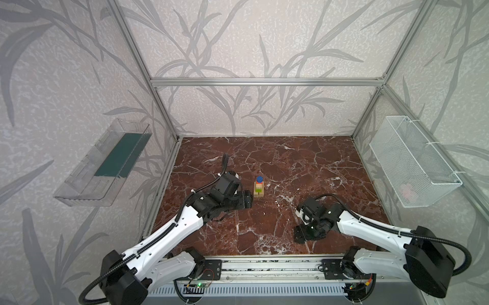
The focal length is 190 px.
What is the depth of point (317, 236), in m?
0.723
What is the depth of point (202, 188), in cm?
58.8
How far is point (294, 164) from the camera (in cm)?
109.6
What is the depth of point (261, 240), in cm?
82.9
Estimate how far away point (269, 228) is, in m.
0.866
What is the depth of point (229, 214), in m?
0.905
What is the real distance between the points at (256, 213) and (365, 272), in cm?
47.3
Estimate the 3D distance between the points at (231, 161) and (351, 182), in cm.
68.2
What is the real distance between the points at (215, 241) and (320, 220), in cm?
46.7
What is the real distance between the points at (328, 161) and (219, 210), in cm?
78.4
